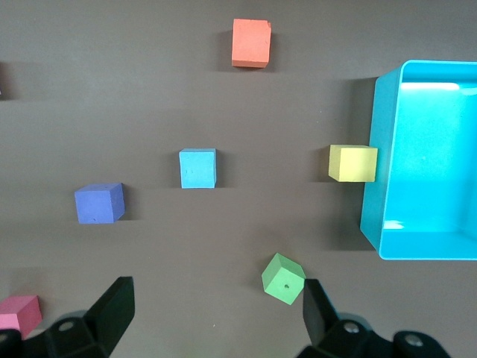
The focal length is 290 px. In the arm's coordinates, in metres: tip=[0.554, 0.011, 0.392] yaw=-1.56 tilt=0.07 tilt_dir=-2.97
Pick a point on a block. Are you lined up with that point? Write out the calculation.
Block: pixel (252, 33)
Where the gripper would land: (230, 173)
Gap right in the picture ≈ 0.040 m
Gap up in the picture ≈ 0.232 m
Picture right, in the arm's axes = (cos(yaw), sin(yaw)) = (cos(-1.56), sin(-1.56)) = (0.011, -1.000)
Picture up, in the arm's axes = (-sin(yaw), cos(yaw)) = (1.000, 0.011)
Move = gap right × picture right + gap up × picture up = 0.040 × (0.011, -1.000) + 0.232 × (1.000, 0.011) = (0.232, -0.037) m
Target = tip + move = (0.554, 0.011) + (0.232, -0.037) = (0.786, -0.026) m
Distance to move = √(0.232² + (-0.037)²) = 0.235 m
Lined up (within 0.02 m)? 0.235 ≥ 0.02, so no
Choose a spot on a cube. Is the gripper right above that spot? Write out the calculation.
Cube: pixel (100, 201)
Where the gripper would land: (230, 173)
Gap right in the picture ≈ -0.227 m
Gap up in the picture ≈ -0.037 m
Picture right, in the arm's axes = (cos(yaw), sin(yaw)) = (cos(-1.56), sin(-1.56)) = (0.011, -1.000)
Picture up, in the arm's axes = (-sin(yaw), cos(yaw)) = (1.000, 0.011)
Move = gap right × picture right + gap up × picture up = -0.227 × (0.011, -1.000) + (-0.037) × (1.000, 0.011) = (-0.039, 0.227) m
Target = tip + move = (0.554, 0.011) + (-0.039, 0.227) = (0.515, 0.238) m
Distance to move = √((-0.039)² + 0.227²) = 0.230 m
Lined up (within 0.02 m)? 0.230 ≥ 0.02, so no
